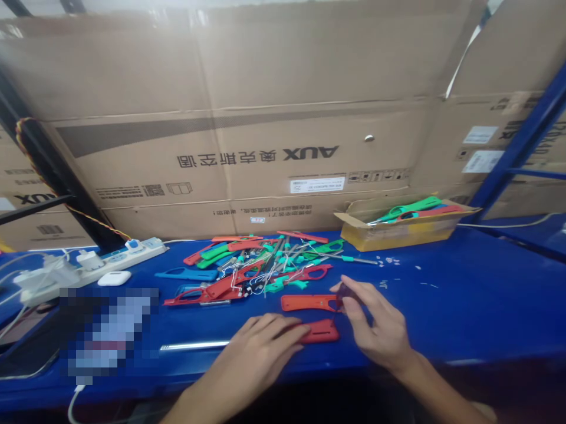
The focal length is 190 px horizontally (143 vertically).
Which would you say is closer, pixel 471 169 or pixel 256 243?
pixel 256 243

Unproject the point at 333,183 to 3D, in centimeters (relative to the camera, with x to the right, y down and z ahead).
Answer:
(13.1, -10.3, 52.5)

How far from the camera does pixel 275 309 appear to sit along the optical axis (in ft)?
1.128

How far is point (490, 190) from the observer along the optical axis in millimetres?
638

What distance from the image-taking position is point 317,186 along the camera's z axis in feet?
1.711

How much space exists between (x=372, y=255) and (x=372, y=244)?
0.038 m

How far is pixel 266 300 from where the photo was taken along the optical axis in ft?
1.208

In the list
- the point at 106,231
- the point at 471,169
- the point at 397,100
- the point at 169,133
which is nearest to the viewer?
the point at 169,133

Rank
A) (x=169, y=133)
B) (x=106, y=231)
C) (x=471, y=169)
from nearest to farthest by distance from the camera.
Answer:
(x=169, y=133) → (x=106, y=231) → (x=471, y=169)

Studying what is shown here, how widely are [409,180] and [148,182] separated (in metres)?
0.703

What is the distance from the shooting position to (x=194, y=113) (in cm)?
37.5

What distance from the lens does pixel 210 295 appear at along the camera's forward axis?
353 millimetres

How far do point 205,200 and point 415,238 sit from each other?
0.566 metres

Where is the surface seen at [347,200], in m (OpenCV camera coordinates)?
(0.182, -0.042, 0.573)

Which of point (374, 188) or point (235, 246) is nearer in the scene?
point (235, 246)

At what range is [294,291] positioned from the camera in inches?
15.22

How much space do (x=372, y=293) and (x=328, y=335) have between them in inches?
5.28

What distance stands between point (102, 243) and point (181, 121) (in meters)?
0.516

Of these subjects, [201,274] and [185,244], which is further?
[185,244]

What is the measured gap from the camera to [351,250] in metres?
0.528

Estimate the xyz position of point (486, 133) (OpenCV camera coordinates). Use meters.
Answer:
(0.492, -0.256, 0.533)

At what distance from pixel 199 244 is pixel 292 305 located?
0.336m

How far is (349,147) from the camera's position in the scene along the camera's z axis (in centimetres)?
47.3
